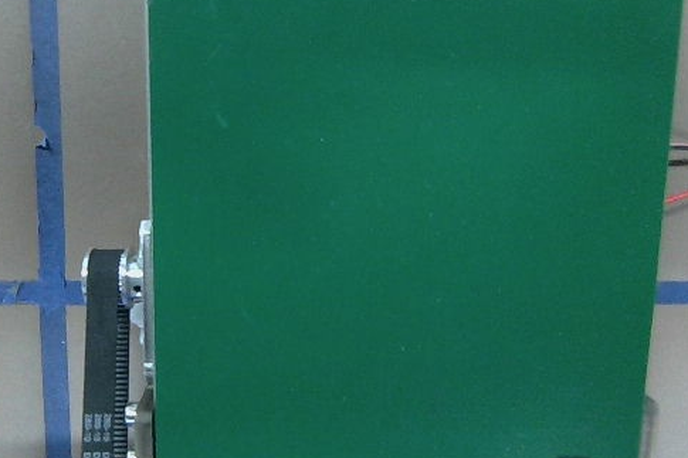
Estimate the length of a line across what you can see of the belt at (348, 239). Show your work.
Real span: about 14.8 cm
Opposite edges: (153, 239), (658, 239)
Span in pixels = 658 - 153 = 505 px
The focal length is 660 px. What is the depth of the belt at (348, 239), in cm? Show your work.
Depth = focal length * real span / span in pixels = 660 * 14.8 / 505 = 19.3 cm
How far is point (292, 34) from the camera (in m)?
0.18
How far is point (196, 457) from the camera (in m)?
0.20
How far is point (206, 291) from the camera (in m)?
0.19
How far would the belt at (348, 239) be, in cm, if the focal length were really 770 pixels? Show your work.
Depth = focal length * real span / span in pixels = 770 * 14.8 / 505 = 22.6 cm
